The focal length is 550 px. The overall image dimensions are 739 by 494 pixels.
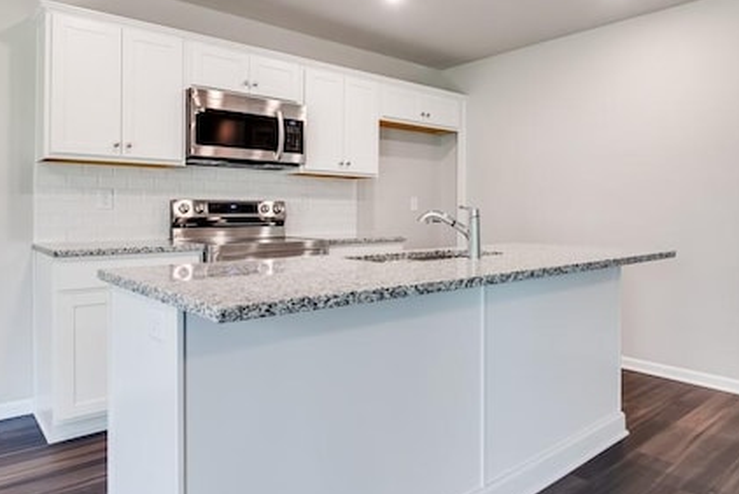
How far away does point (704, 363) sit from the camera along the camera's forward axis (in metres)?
3.30

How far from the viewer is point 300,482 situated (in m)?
1.50

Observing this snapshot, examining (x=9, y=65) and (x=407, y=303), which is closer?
(x=407, y=303)

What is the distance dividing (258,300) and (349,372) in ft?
1.58

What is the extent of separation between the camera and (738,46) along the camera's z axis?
306cm

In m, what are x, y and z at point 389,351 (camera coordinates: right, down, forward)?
(0.07, 0.31, 1.67)

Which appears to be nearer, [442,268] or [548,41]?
[442,268]

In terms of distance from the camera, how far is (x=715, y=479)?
215cm

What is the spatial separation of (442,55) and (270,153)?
190 centimetres

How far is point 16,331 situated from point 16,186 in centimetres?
78

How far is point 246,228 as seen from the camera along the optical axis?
12.5 ft

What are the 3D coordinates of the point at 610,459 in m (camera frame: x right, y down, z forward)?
(1.07, 0.94, 2.37)

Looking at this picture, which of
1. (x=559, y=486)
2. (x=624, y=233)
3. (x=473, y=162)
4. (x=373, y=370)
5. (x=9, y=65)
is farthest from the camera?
(x=473, y=162)

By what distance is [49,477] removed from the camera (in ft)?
8.08

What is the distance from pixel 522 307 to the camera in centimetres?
208

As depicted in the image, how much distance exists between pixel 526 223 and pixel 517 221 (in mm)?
88

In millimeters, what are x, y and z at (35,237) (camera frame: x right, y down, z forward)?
(-1771, -56, 3177)

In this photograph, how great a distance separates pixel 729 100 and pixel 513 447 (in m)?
2.53

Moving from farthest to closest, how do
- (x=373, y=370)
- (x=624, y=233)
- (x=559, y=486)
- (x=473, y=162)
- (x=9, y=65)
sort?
(x=473, y=162) > (x=624, y=233) > (x=9, y=65) > (x=559, y=486) > (x=373, y=370)

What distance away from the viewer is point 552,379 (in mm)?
2221

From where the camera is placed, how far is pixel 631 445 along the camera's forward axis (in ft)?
8.21

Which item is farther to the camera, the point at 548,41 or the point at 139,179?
the point at 548,41

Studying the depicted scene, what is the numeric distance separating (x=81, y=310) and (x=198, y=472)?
5.82 ft
